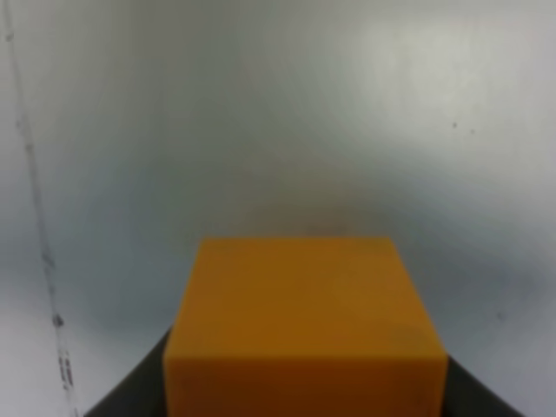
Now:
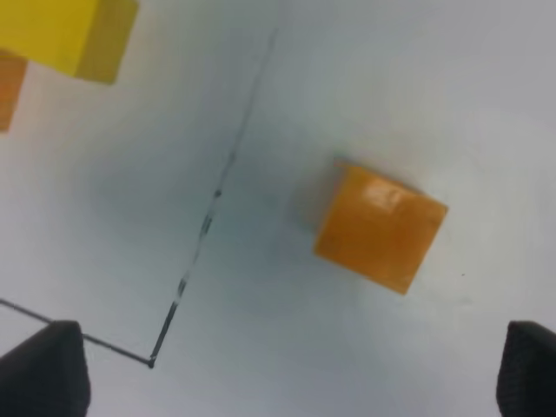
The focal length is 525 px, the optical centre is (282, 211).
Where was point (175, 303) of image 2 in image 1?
out of view
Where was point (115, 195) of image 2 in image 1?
out of view
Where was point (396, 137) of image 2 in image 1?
[306, 137]
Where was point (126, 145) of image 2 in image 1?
out of view
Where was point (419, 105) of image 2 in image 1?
[322, 65]
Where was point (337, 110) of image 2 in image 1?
[184, 128]
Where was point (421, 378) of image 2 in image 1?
out of view
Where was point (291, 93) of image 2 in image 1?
[92, 128]
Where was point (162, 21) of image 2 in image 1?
out of view
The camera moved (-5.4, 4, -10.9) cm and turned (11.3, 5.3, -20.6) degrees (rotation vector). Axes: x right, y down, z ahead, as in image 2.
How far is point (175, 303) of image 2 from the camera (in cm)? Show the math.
Same point in image 1: out of view, so can't triangulate
Depth ~ 25.5 cm
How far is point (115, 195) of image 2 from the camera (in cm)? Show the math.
Same point in image 1: out of view, so can't triangulate
Depth ~ 24.9 cm
